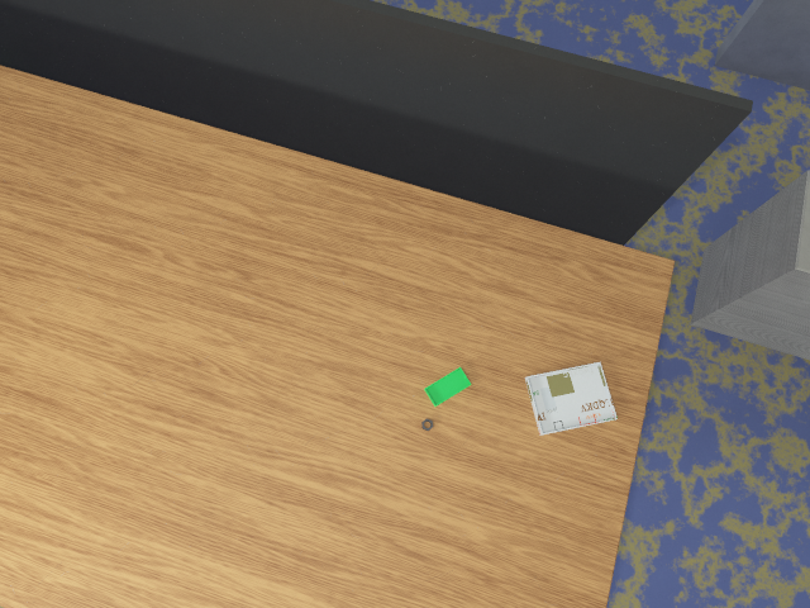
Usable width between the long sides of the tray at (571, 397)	85 millimeters
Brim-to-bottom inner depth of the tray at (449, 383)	8 millimeters
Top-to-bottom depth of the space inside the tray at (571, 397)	11 millimeters
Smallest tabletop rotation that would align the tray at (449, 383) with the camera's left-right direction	31 deg
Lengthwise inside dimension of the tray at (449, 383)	63 millimeters
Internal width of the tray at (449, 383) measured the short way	29 millimeters
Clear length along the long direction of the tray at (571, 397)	114 millimeters
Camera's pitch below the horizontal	73 deg
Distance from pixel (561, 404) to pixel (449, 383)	174 millimeters
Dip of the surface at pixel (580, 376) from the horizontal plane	1 deg
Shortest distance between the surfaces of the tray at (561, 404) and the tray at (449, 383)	86 millimeters
